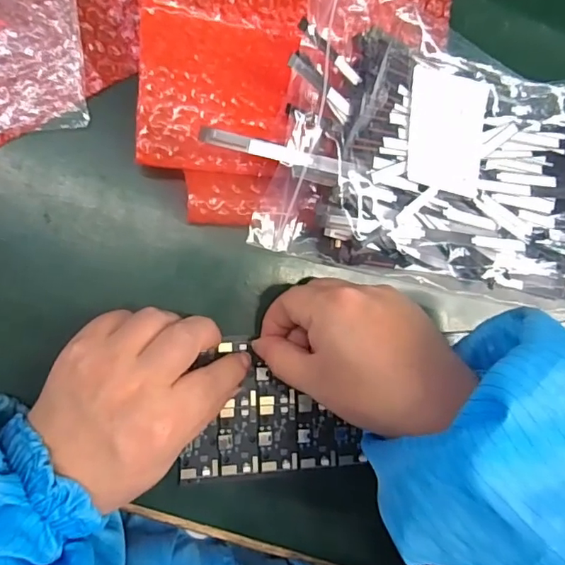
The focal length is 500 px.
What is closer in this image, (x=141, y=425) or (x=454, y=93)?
(x=141, y=425)

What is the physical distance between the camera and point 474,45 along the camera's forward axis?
12.10 inches

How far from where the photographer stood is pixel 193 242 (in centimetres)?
28.4

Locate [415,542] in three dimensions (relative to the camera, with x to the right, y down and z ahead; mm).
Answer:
(53, 105, 219)

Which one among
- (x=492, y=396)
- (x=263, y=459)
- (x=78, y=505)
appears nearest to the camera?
(x=492, y=396)

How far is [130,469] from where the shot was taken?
22.5cm

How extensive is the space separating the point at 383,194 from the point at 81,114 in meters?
0.170

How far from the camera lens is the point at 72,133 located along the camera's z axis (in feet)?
0.860

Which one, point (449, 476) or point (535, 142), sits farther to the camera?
point (535, 142)

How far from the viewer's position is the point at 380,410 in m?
0.227

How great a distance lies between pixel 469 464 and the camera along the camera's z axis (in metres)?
0.193

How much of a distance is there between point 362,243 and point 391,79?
98mm

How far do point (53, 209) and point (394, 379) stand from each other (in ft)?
0.645

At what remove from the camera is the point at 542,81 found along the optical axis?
0.314m

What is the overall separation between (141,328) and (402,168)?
0.166 m

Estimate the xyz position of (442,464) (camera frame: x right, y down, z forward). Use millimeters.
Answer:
(59, 67, 201)

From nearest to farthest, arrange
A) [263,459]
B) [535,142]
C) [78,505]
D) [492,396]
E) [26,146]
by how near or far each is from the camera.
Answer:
[492,396] < [78,505] < [26,146] < [263,459] < [535,142]

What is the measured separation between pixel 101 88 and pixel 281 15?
0.109 metres

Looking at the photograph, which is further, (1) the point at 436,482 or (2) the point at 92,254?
(2) the point at 92,254

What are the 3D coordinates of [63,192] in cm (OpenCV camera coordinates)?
(-12.2, -5.0, 26.6)

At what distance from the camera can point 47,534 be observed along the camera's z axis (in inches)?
8.74

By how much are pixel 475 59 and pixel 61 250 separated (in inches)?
10.59

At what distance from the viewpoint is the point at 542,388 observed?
192mm
